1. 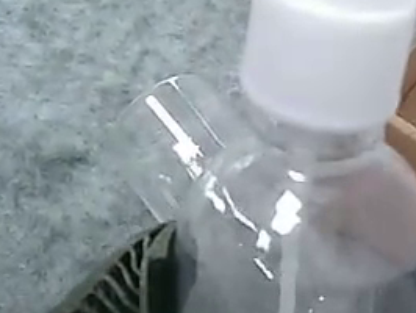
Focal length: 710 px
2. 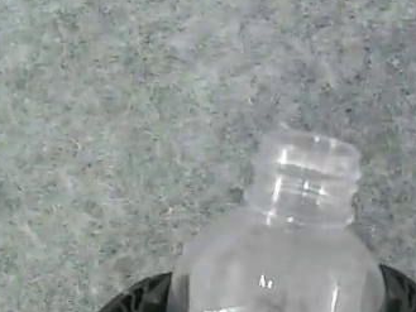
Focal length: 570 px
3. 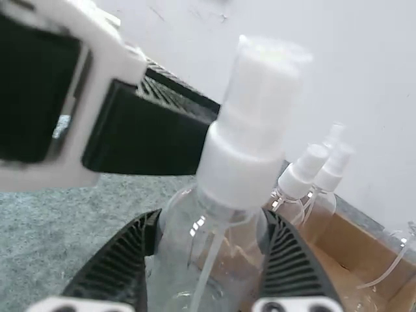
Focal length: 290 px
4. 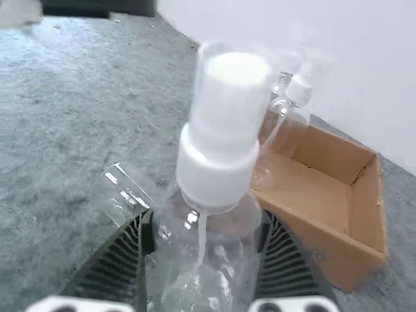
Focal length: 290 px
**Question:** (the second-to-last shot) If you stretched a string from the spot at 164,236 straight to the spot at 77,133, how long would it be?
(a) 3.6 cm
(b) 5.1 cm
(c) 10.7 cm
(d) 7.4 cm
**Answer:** b

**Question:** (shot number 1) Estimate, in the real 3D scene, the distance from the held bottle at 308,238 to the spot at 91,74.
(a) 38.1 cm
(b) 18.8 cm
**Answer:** b

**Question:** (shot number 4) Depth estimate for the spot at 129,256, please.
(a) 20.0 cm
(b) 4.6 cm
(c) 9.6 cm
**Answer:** c

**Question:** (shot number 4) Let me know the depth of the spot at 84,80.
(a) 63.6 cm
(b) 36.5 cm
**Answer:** b

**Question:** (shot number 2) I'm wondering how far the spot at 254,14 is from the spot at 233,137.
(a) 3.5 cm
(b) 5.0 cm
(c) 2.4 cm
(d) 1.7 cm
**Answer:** b

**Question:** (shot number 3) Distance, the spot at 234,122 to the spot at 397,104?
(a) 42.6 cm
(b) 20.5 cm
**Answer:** a

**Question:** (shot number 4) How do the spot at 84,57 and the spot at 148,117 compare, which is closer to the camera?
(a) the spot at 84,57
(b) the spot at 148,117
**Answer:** b

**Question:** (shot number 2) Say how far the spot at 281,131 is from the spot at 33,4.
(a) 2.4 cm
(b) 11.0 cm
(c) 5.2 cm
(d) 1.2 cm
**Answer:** b

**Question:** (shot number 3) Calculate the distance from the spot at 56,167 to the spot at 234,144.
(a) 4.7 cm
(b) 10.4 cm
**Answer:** a

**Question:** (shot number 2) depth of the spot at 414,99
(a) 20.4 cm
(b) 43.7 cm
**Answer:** a

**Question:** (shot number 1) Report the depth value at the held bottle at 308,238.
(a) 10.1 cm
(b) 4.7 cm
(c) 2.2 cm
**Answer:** a

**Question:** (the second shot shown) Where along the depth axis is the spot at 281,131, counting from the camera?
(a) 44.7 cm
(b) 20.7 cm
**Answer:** b

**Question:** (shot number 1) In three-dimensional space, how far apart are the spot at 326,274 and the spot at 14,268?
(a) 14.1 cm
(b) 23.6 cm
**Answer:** a

